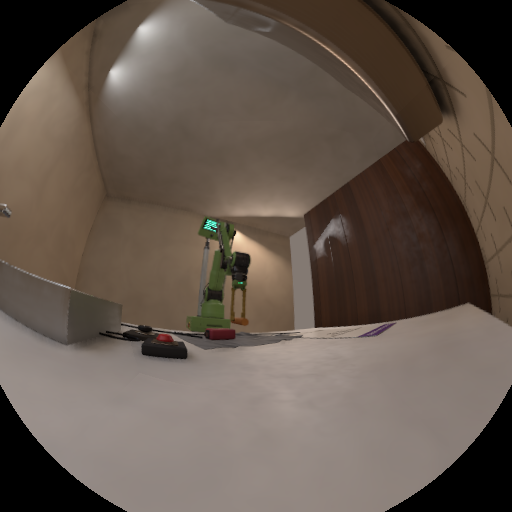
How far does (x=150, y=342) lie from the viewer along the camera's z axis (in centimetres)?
26.2

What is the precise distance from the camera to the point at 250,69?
0.722 meters

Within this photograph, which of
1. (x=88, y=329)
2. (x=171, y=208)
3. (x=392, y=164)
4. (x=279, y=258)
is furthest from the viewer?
(x=279, y=258)

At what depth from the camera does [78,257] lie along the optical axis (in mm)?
1328

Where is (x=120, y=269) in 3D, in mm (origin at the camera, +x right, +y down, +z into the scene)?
(-1734, 173, 1729)

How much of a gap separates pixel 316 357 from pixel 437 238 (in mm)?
1120

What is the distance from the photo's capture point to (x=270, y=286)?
2.707 m

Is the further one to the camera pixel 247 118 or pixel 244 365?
pixel 247 118

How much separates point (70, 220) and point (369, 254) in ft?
9.510

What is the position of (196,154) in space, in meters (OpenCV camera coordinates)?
(-0.617, -1.052, 1.502)

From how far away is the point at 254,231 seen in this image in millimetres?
2914

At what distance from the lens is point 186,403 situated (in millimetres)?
106

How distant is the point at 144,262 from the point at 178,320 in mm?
868

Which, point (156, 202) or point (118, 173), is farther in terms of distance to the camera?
point (156, 202)

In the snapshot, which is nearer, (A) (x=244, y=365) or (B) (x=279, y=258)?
(A) (x=244, y=365)

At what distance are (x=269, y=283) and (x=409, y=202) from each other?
7.304 feet

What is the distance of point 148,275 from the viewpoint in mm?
1901

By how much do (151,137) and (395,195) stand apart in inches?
87.46

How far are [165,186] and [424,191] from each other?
2.653 m

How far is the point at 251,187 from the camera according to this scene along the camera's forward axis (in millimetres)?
2023

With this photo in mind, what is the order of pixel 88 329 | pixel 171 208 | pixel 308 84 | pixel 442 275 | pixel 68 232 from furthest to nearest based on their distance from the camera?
pixel 171 208 → pixel 68 232 → pixel 308 84 → pixel 442 275 → pixel 88 329

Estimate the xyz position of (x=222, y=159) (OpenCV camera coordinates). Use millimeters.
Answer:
(-352, -1015, 1597)

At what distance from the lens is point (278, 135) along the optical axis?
1.324 metres
